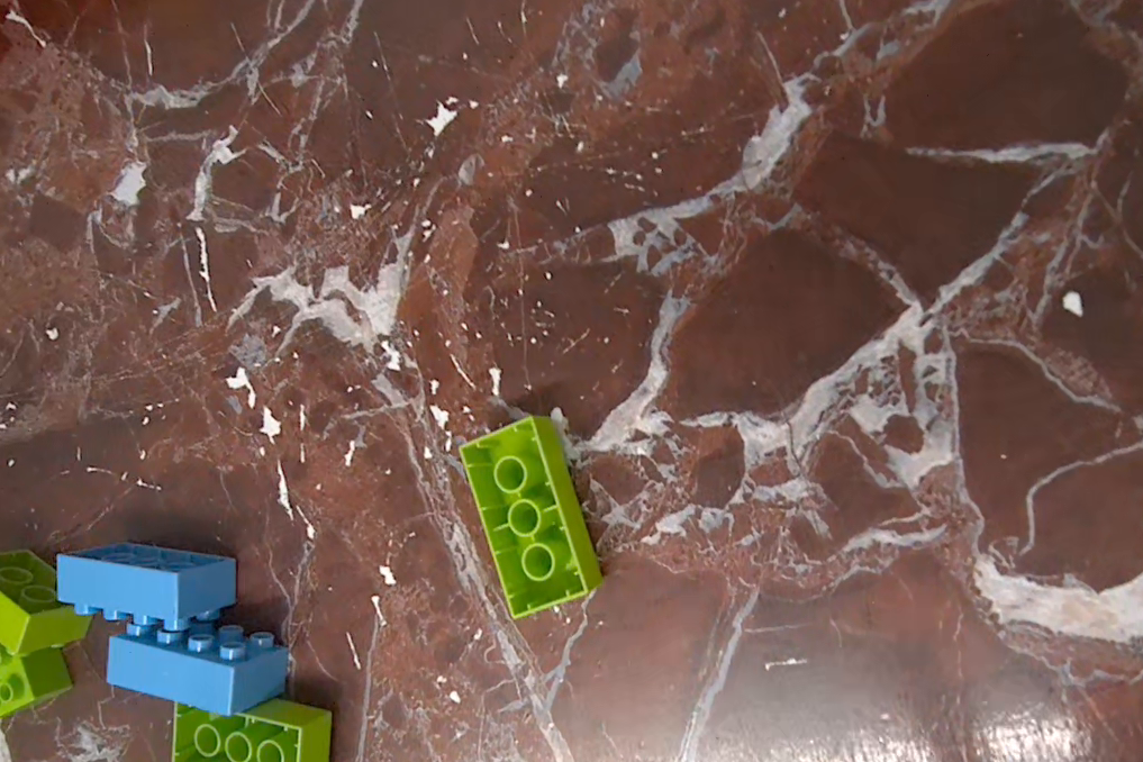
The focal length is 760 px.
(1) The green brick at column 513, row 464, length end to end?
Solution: 6.5 cm.
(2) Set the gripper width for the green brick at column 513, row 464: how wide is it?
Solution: 3.8 cm.
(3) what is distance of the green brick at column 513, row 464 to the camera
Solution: 28.8 cm.
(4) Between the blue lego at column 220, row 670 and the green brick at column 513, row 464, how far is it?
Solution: 14.5 cm.
